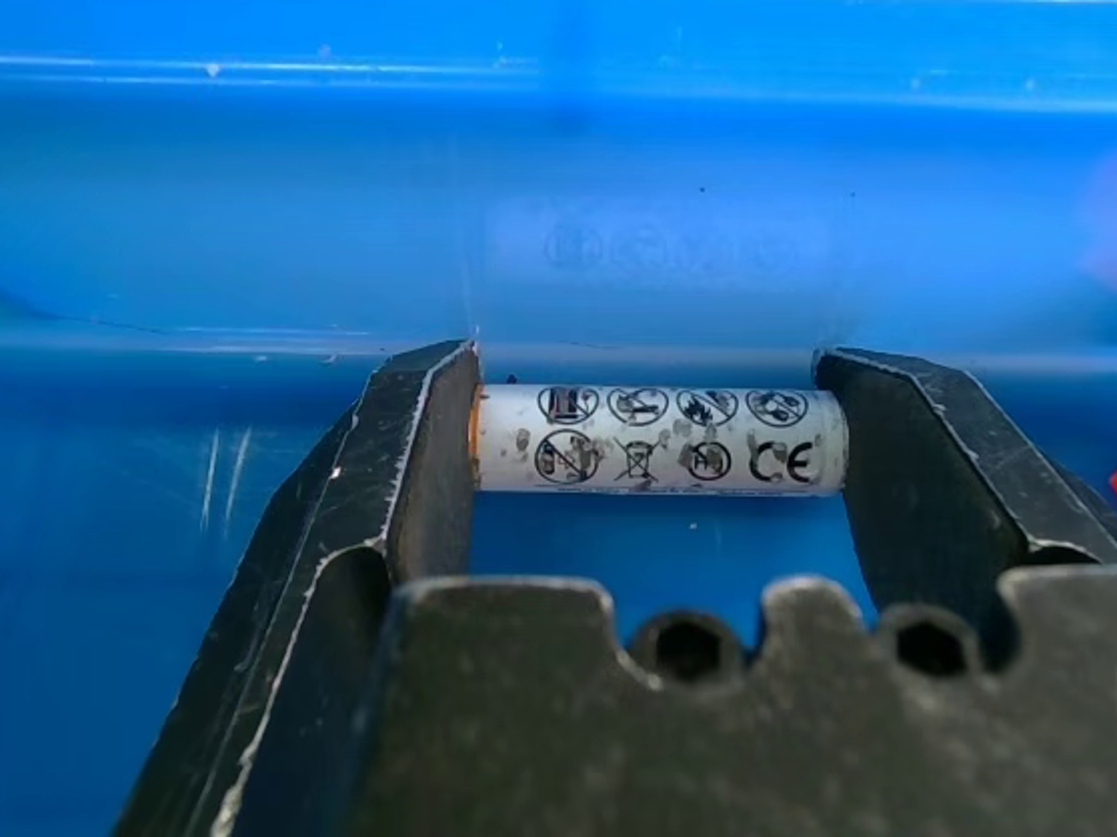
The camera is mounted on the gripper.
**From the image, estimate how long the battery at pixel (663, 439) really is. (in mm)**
44

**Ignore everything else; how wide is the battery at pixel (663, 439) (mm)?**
13

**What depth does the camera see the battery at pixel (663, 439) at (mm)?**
94

